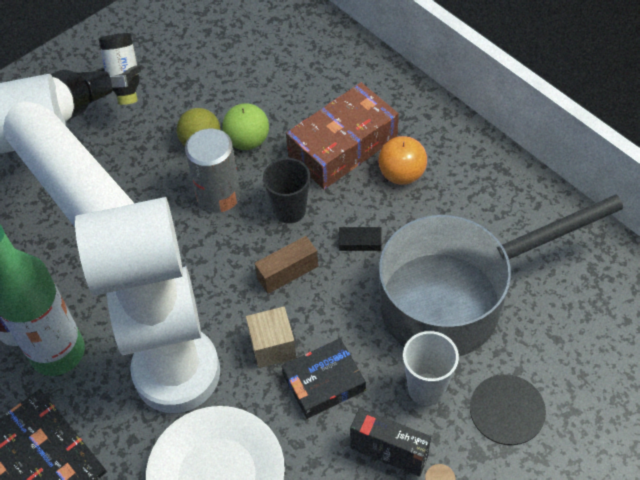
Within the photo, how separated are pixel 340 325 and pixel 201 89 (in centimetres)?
48.8

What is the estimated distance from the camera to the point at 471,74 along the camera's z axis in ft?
4.904

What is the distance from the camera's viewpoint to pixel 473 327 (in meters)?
1.249

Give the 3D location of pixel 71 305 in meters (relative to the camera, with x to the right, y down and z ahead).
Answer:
(-0.348, 0.092, 1.380)

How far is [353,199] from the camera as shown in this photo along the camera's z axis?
1462 mm

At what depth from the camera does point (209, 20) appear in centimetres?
167.7

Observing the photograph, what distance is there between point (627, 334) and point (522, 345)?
0.143 m

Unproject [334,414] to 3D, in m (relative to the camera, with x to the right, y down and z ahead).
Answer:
(0.019, 0.226, 1.276)

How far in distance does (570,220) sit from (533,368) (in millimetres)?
201

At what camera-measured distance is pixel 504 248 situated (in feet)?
4.243

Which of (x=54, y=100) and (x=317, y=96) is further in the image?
(x=317, y=96)

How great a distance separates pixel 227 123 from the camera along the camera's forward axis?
147.9 centimetres

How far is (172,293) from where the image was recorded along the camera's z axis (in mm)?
1111

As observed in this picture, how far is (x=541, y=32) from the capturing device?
2742mm

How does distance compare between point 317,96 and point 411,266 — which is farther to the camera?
point 317,96

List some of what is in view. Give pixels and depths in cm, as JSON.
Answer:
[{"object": "bottle", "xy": [120, 63], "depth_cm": 144.7}, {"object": "cube", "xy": [271, 337], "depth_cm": 128.1}]

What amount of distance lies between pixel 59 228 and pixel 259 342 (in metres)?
0.382

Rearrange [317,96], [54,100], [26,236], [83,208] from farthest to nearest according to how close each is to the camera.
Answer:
[317,96]
[26,236]
[54,100]
[83,208]
